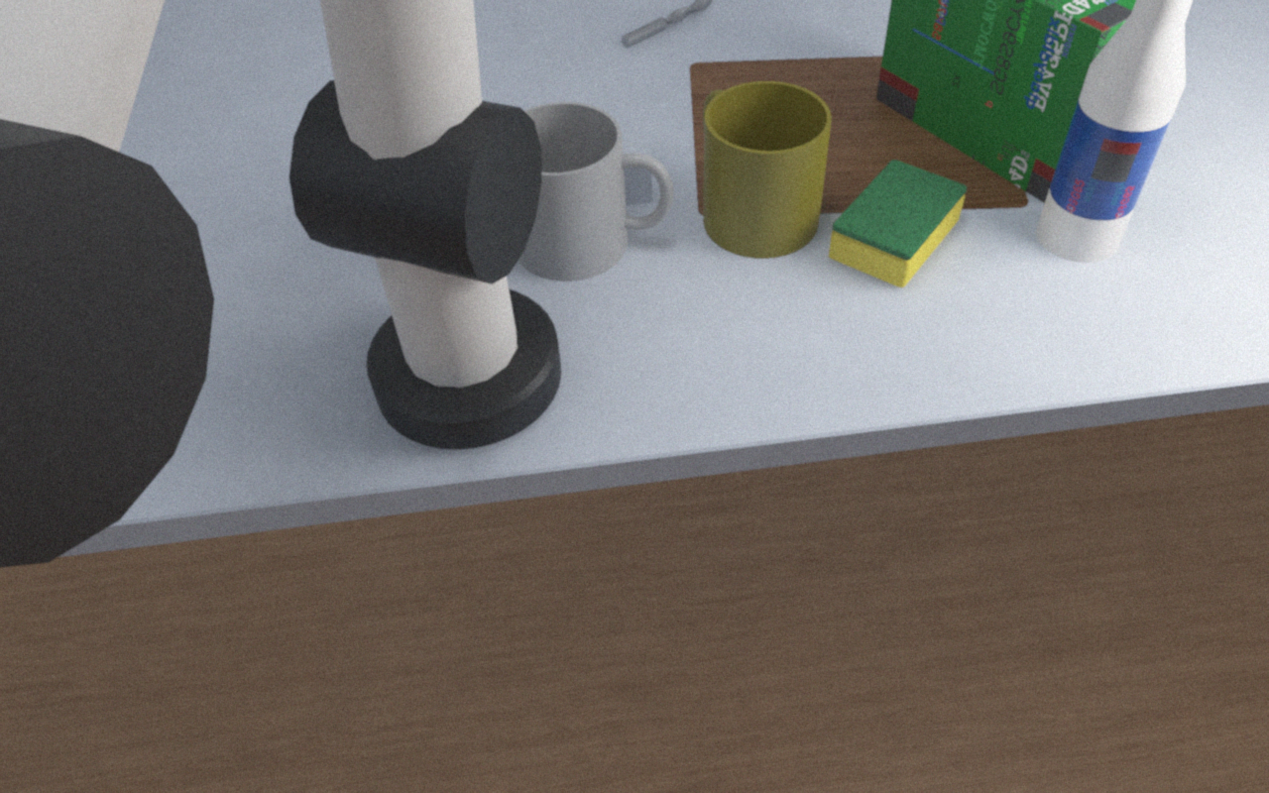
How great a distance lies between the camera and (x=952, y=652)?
1.41 meters

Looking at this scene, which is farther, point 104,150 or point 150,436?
point 150,436

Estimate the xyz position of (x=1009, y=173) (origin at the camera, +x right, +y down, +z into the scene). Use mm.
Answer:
(301, -179, 825)

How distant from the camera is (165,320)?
0.26 meters

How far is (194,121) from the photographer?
36.81 inches

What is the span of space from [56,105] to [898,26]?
744 millimetres

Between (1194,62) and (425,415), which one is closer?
(425,415)

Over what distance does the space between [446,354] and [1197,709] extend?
1.19 metres

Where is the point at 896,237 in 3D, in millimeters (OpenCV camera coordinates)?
(189, -115, 740)

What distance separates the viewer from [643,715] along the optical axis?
4.504ft

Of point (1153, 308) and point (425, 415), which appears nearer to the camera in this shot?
point (425, 415)

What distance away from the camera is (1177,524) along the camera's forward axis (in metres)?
1.53

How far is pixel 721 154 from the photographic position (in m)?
0.73

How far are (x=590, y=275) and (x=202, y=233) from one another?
323 mm

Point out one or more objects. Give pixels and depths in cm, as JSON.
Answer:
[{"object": "mug", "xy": [585, 196], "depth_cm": 71.9}]

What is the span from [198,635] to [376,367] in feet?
3.26

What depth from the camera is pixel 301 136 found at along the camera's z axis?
1.798 feet

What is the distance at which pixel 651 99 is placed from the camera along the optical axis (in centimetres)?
92.9
